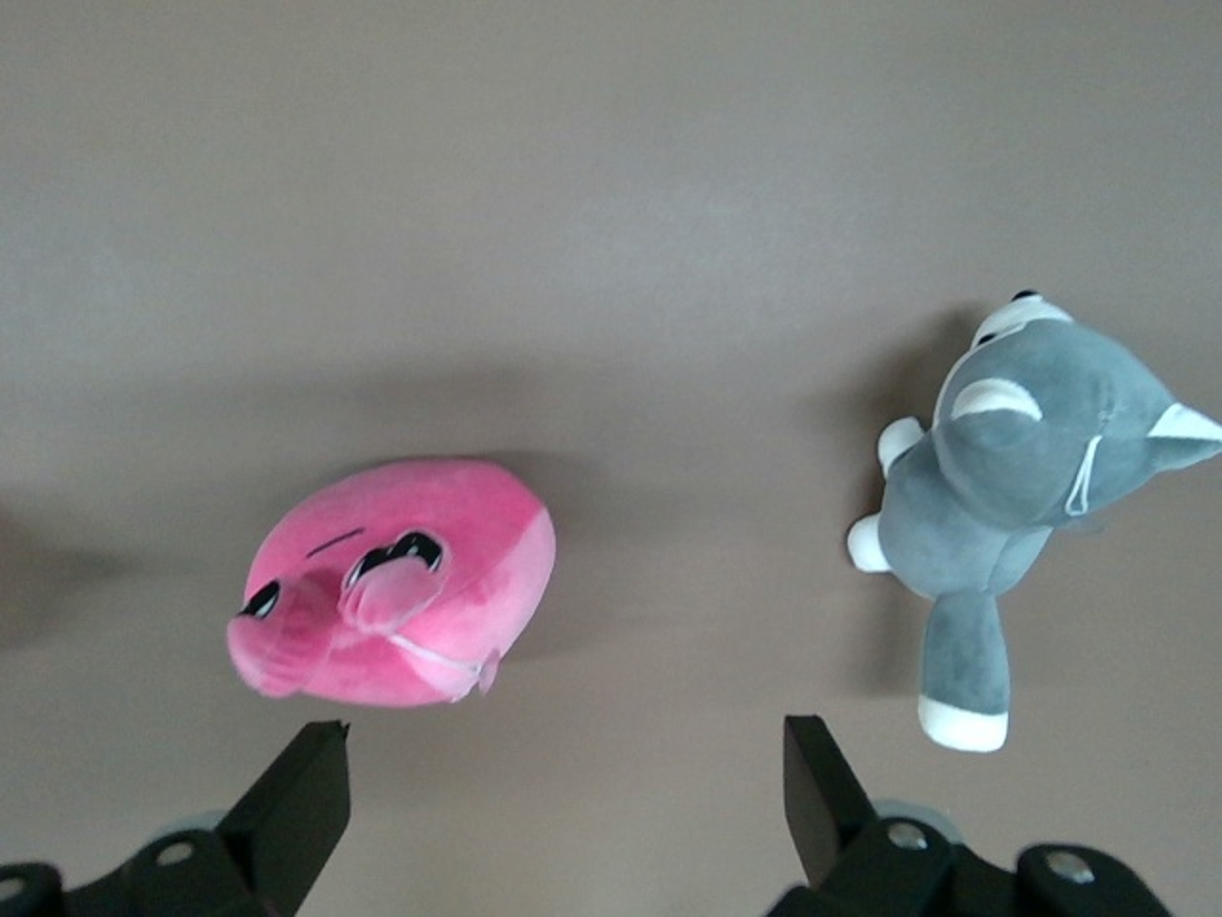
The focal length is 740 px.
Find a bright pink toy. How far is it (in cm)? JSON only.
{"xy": [392, 610], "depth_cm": 33.4}
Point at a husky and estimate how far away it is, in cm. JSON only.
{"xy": [1022, 497], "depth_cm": 39.4}
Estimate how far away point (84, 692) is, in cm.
53.7
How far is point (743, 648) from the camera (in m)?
0.548
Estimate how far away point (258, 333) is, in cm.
48.9
